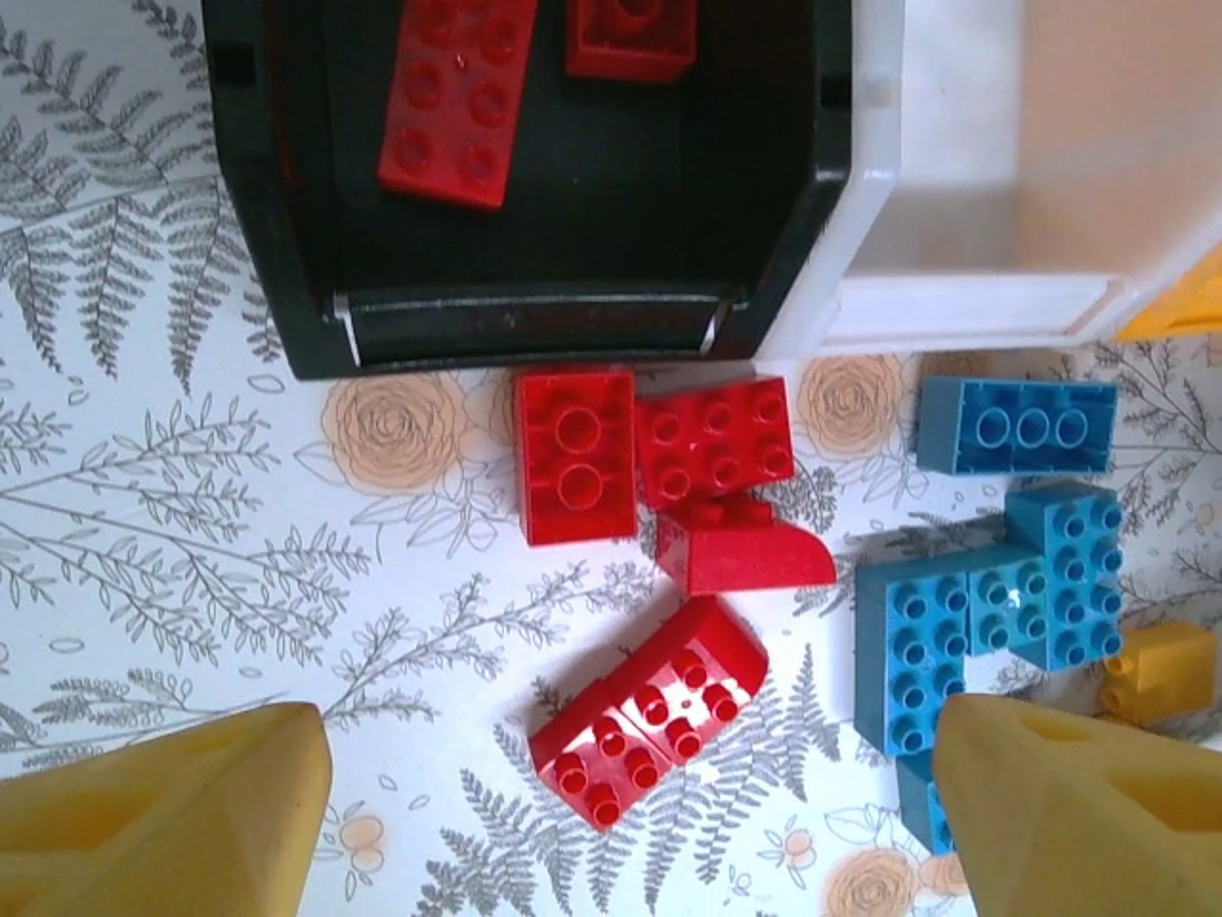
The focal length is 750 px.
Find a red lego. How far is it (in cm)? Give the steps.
Location: (631, 35)
Endpoints: (568, 42), (695, 42)
Span in pixels = 695 - 568 = 127 px
Physical span ~ 3.4 cm
Depth = focal length * physical span / span in pixels = 750 * 3.4 / 127 = 20.1 cm
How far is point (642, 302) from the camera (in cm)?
18.2
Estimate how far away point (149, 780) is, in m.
0.071
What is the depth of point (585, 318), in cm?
18.4
